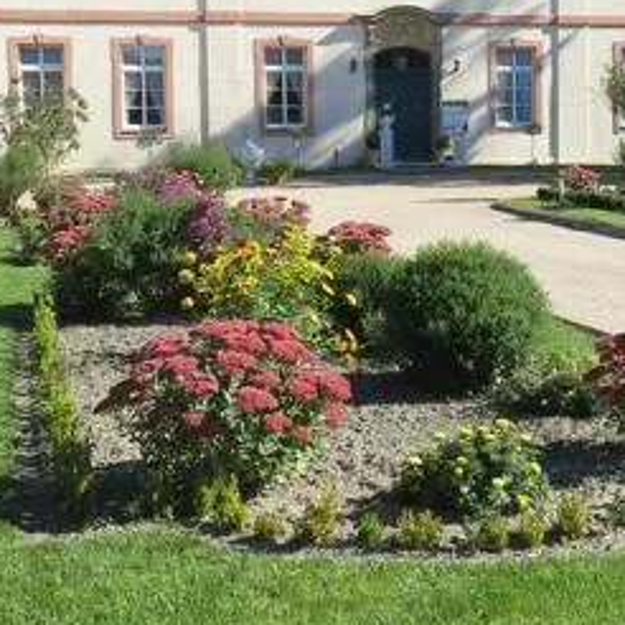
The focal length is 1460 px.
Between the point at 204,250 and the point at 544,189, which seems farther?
the point at 544,189

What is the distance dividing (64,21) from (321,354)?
24.3 m

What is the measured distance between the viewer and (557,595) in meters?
5.38

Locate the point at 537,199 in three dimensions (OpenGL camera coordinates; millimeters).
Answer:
(4120, 2072, -26574)

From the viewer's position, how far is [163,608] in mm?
5459

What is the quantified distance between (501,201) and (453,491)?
19954 mm

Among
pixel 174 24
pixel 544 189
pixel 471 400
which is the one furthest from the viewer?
pixel 174 24

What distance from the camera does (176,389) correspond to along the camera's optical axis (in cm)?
672

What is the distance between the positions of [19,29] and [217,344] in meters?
26.4

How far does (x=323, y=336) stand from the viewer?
10.1 meters

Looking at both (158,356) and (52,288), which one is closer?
(158,356)

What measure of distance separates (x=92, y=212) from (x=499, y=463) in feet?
30.7

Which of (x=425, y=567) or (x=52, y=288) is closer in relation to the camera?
(x=425, y=567)

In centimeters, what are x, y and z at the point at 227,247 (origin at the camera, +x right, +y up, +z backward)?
(-64, 50, -1124)

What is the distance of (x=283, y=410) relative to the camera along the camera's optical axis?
6.95 metres

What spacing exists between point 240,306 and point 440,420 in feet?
6.27

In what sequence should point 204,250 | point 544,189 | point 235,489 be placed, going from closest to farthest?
point 235,489 → point 204,250 → point 544,189

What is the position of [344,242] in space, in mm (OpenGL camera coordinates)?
(255, 554, -11581)

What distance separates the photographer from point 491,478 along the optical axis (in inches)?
257

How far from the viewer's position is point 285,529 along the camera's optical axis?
249 inches

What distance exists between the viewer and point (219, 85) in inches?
1303

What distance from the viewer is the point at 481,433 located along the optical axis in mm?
6690

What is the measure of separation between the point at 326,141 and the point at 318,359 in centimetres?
2459
